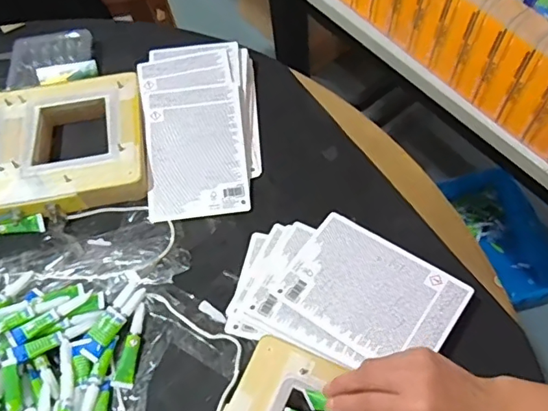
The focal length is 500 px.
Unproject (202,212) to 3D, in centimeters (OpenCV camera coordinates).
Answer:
(-8.1, 0.9, 57.8)

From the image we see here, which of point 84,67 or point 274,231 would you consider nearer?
point 274,231

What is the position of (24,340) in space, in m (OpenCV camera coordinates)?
(-0.242, 0.132, 0.505)

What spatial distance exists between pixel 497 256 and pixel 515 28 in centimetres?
94.8

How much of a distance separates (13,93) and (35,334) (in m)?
0.308

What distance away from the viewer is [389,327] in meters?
0.470

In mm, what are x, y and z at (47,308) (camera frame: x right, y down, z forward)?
(-227, 103, 521)

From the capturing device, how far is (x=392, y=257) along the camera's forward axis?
1.673 feet

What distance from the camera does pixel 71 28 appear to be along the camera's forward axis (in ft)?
2.352

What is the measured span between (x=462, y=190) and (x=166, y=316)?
1124mm

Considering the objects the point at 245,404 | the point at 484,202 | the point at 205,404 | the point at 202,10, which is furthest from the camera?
the point at 202,10

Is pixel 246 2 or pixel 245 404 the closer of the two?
pixel 245 404

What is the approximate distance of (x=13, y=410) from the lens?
47.4cm

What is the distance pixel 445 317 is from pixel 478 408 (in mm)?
106

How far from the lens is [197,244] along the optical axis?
565 millimetres

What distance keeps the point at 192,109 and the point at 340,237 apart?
24.2 centimetres

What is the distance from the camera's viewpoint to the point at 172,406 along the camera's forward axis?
49.1 cm

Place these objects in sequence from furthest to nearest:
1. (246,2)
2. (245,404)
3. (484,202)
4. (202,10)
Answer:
(202,10), (246,2), (484,202), (245,404)

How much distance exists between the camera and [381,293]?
48.9 centimetres

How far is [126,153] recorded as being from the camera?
58.6 cm

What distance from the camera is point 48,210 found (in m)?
0.576

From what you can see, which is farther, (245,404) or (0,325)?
(0,325)

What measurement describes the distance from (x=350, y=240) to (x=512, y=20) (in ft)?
0.969
